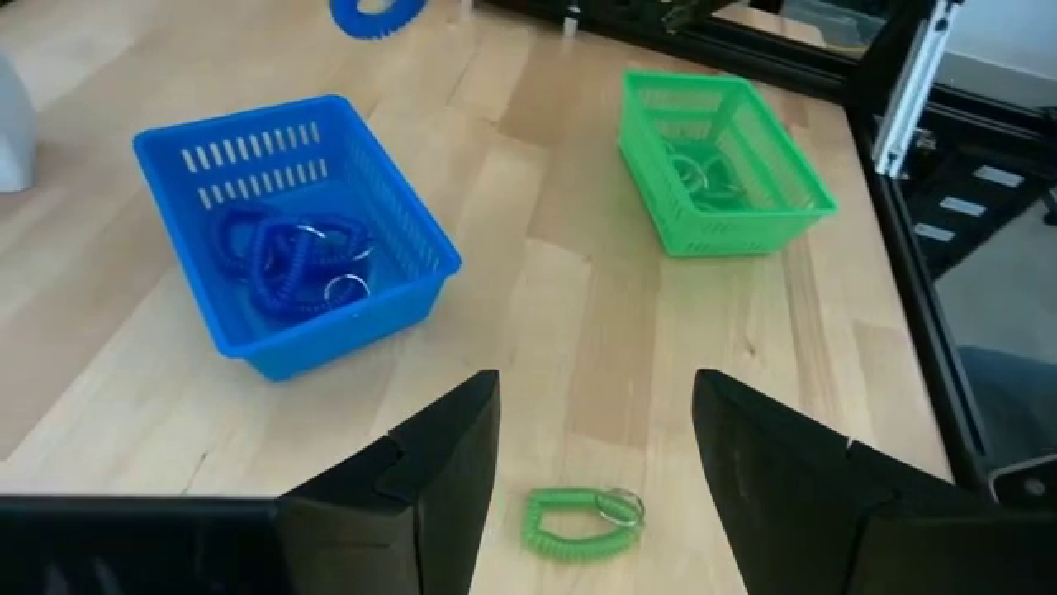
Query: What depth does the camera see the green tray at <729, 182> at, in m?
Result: 0.446 metres
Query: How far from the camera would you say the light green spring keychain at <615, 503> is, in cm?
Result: 27.5 centimetres
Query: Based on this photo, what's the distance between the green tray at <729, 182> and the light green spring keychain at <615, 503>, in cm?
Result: 29.2 centimetres
